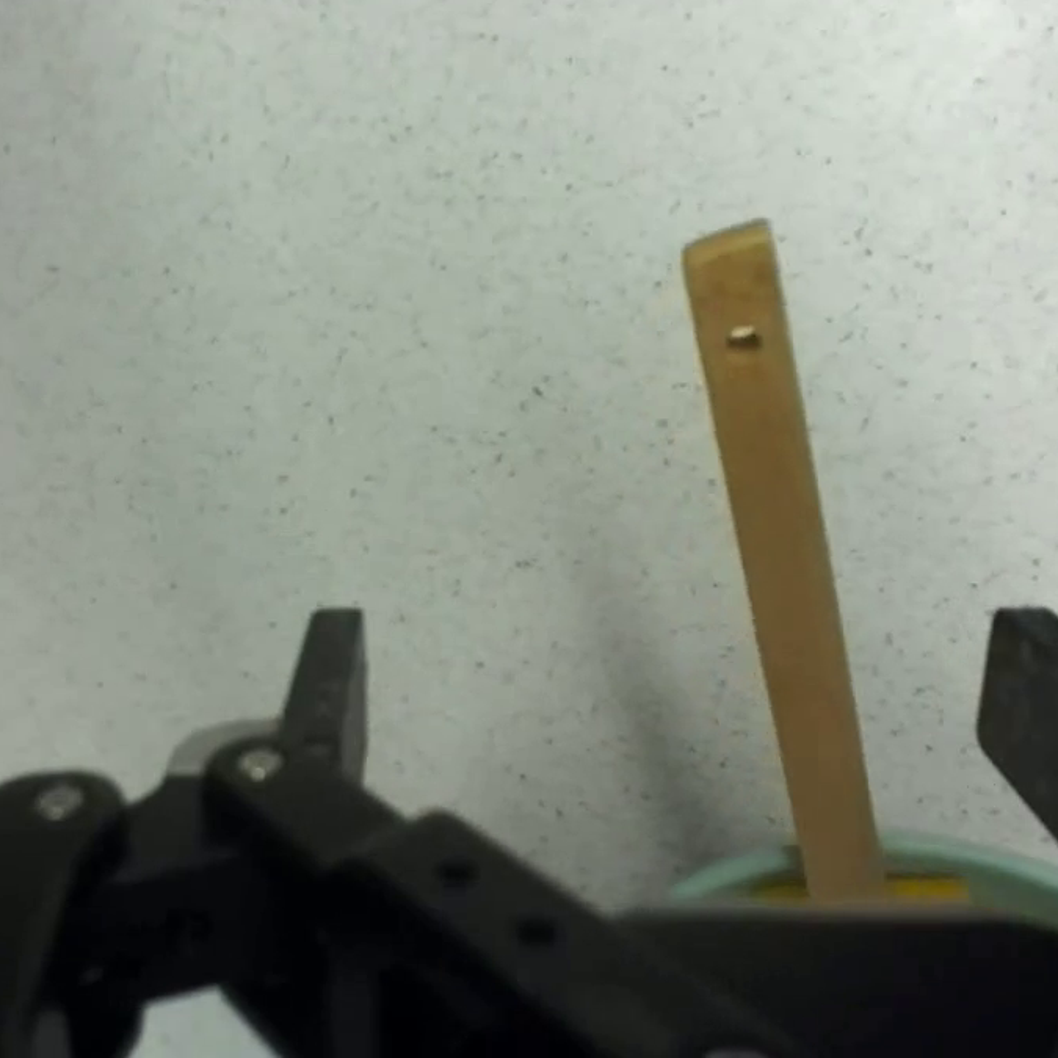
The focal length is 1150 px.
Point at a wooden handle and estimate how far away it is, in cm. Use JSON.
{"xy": [731, 260], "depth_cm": 15.6}
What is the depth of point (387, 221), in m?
0.33
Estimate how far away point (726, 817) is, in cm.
33.1
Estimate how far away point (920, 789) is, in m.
0.32
